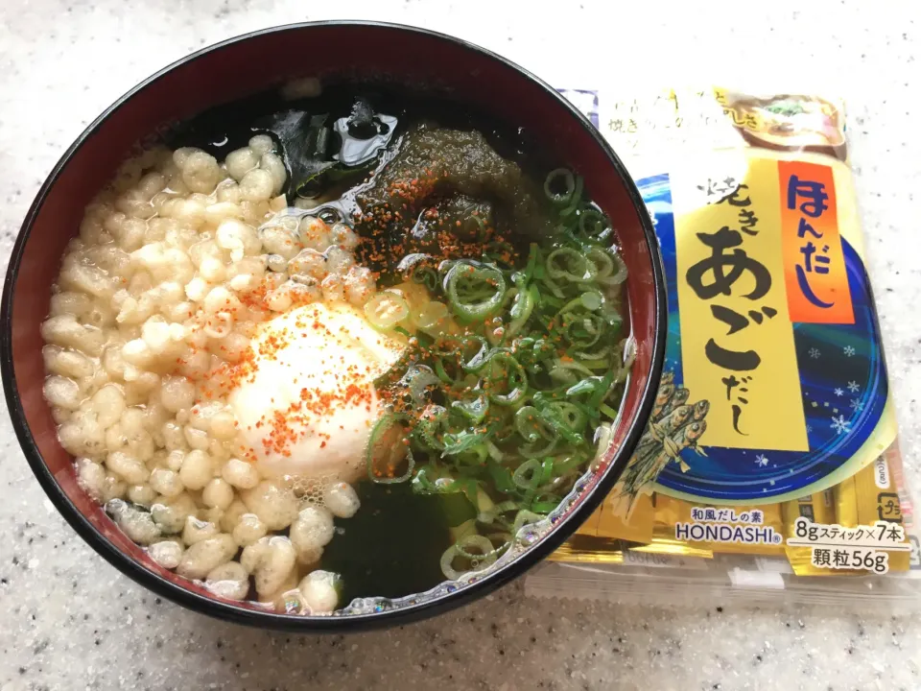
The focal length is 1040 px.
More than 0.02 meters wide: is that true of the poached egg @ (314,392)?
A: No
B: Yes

B: Yes

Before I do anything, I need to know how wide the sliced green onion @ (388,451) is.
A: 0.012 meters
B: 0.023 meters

A: 0.012 meters

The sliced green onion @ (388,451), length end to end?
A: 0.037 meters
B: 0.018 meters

B: 0.018 meters

